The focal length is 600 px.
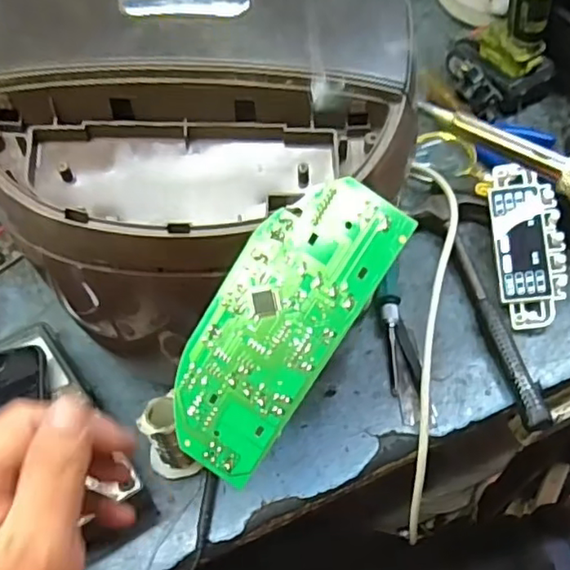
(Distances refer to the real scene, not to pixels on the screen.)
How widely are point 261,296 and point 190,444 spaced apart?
84mm

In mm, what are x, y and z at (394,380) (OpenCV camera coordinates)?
(94, 84, 494)

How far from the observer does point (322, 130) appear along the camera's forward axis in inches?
13.53

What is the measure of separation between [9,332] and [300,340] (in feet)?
1.123

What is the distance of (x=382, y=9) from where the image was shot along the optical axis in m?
0.368

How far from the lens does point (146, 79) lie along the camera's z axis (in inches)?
13.33

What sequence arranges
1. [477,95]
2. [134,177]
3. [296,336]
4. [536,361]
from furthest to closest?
1. [477,95]
2. [536,361]
3. [134,177]
4. [296,336]

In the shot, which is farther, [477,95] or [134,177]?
[477,95]

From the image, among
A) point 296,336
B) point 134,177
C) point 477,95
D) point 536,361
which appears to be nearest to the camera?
point 296,336

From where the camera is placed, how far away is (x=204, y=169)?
13.49 inches

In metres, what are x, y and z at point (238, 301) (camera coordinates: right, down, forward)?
(-0.021, 0.012, 0.301)

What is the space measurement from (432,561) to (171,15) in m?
0.525

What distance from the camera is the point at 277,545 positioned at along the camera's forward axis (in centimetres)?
49.9

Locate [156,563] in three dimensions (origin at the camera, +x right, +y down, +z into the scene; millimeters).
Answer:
(-91, 198, 399)

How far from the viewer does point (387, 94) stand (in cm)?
34.2

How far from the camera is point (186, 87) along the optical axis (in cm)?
34.1

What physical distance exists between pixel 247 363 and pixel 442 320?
28.5 cm

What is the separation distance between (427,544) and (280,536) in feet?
0.615

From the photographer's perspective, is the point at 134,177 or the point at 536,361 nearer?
the point at 134,177

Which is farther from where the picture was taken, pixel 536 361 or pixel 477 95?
pixel 477 95

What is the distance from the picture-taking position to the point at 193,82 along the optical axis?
0.340m

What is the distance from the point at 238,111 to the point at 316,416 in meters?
0.237

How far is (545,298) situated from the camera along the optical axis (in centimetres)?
52.9
